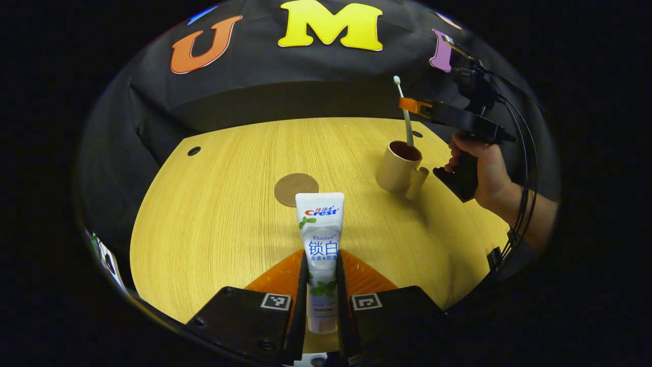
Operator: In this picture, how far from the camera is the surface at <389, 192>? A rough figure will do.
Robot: 37 cm
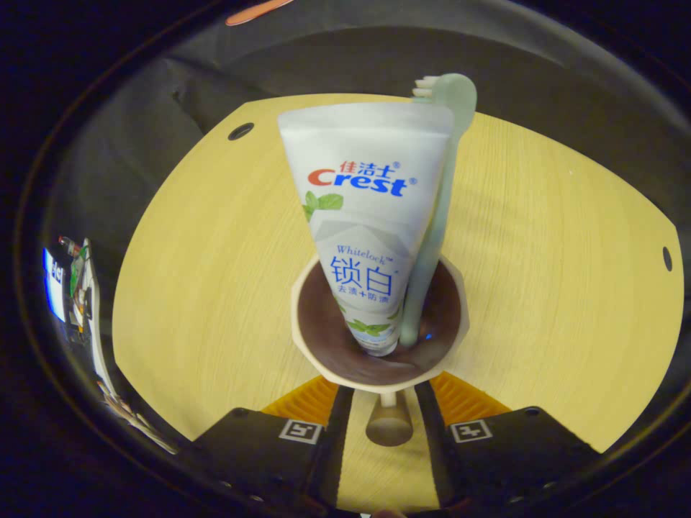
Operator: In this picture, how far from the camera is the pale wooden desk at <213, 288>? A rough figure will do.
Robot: 26 cm
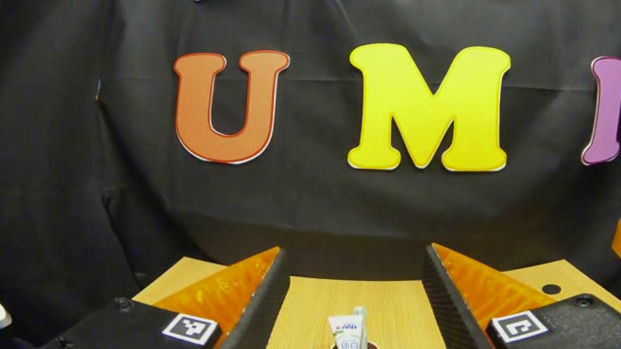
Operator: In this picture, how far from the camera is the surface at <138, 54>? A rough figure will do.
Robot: 71 cm
